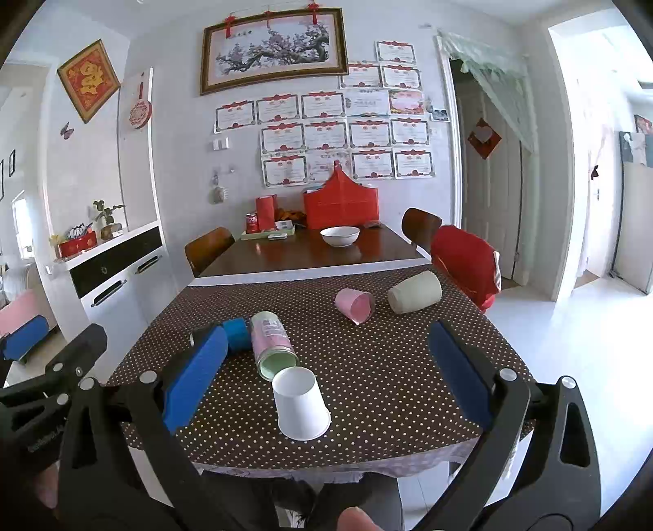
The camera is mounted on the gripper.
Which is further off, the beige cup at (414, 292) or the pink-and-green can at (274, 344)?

the beige cup

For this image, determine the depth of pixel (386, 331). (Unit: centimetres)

48.5cm

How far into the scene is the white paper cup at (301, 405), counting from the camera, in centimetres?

25.1cm

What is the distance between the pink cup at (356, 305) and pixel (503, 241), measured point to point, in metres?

2.305m

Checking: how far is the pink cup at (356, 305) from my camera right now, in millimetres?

520mm

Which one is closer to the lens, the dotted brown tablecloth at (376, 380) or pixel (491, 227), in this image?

the dotted brown tablecloth at (376, 380)

